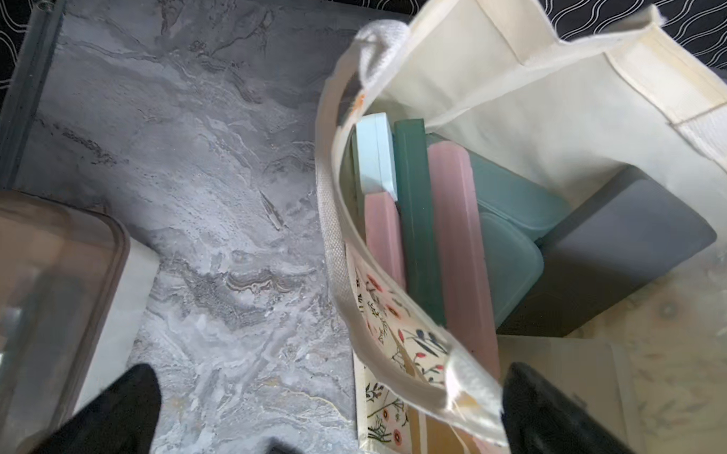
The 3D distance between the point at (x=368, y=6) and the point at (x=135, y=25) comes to 13.3 inches.
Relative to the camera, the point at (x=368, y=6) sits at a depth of 21.3 inches.
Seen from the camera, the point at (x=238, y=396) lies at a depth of 15.3 inches.
